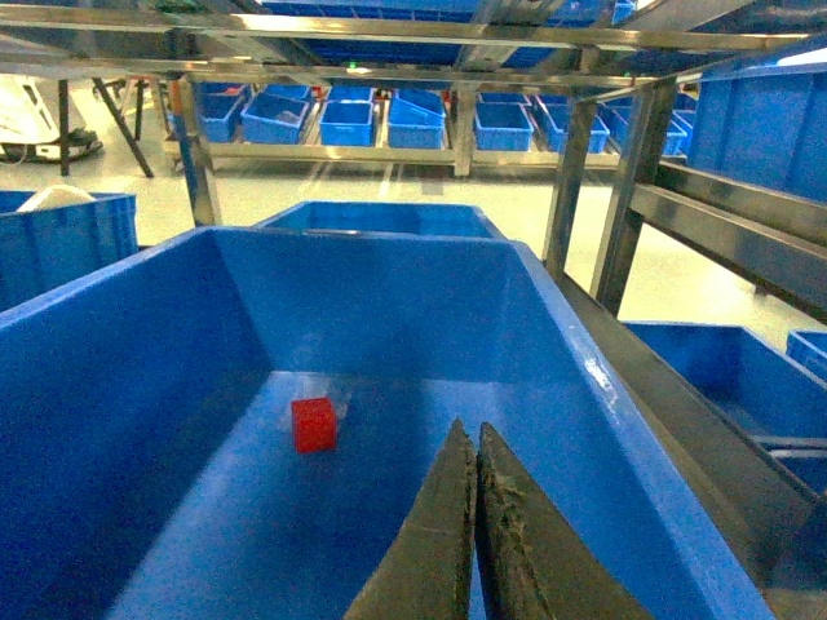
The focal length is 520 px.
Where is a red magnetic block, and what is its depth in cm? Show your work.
Position in the image: (314, 413)
Edges: (311, 400), (317, 450)
Apparent size = sqrt((317 - 311)^2 + (450 - 400)^2) = 50 px
Actual size: about 4.6 cm
Depth = focal length * actual size / apparent size = 520 * 4.6 / 50 = 47.8 cm
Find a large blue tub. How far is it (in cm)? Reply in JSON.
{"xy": [159, 497], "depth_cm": 41.1}
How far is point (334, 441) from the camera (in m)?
0.475
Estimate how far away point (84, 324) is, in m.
0.358
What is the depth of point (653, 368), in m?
0.605
